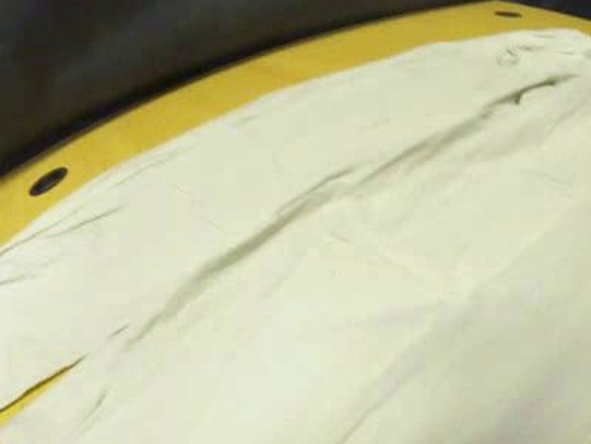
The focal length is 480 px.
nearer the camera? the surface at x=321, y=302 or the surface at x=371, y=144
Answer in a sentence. Pretty sure it's the surface at x=321, y=302.
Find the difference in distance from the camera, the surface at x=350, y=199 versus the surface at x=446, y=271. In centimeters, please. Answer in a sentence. The surface at x=350, y=199 is farther by 7.2 cm.
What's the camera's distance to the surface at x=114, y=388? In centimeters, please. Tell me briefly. Looks like 24.1 cm.
